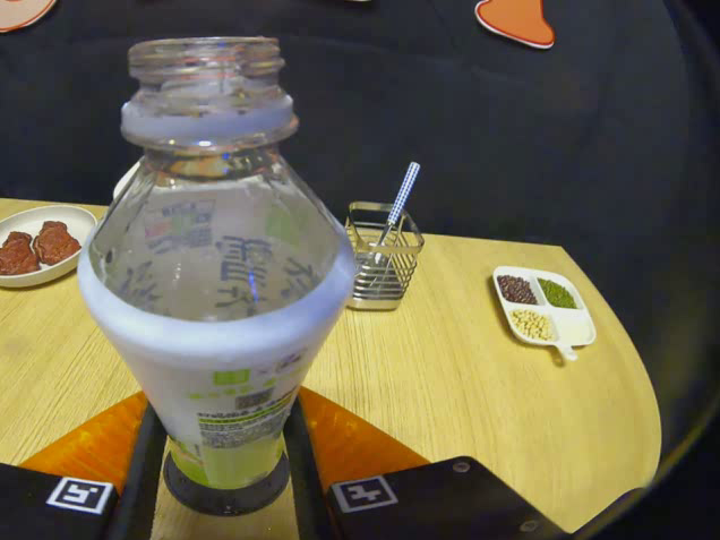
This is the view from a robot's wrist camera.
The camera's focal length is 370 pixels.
Could you check which is nearer to the camera, the striped straw near (403, 197) or the dark round coaster near (226, 500)?

The dark round coaster.

Say the depth of point (222, 242). Measure in cm.

6.3 cm.

Estimate the real-world distance between the dark round coaster near (226, 500) and the striped straw near (403, 197). Measure in cm.

38.6 cm.

In this picture, how far from the camera is point (421, 183) (cm)?

57.0 cm.

I need to know which of point (90, 267) and point (51, 231) is farther from the camera.

Point (51, 231).

